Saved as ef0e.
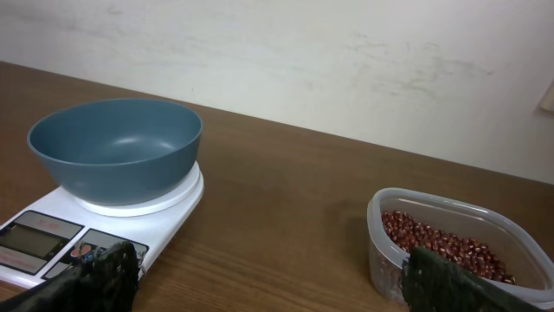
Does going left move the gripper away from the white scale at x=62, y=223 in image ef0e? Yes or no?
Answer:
No.
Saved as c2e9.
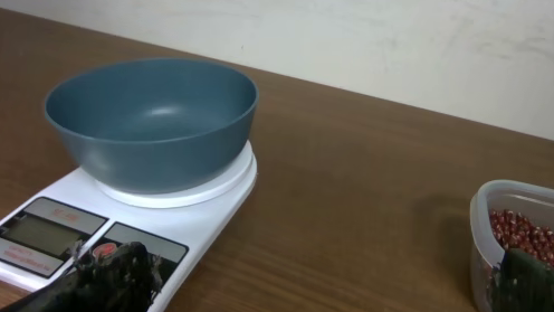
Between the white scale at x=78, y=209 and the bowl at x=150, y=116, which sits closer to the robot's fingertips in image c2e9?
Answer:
The white scale.
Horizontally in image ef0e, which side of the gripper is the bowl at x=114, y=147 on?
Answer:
Left.
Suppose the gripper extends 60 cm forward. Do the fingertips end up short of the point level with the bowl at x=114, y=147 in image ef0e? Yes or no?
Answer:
No.
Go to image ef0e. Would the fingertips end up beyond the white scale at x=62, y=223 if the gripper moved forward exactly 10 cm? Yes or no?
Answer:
No.
